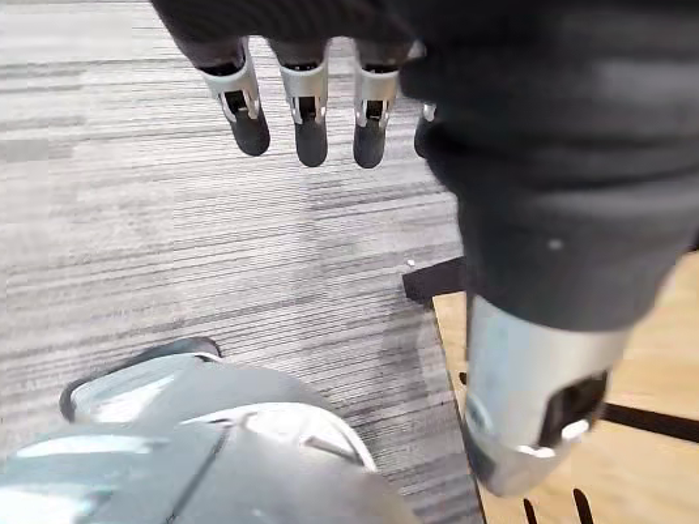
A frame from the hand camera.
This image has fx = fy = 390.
- Give a pixel on the floor, and its distance along the optical axis in cm.
- 81,191, 57.2 centimeters
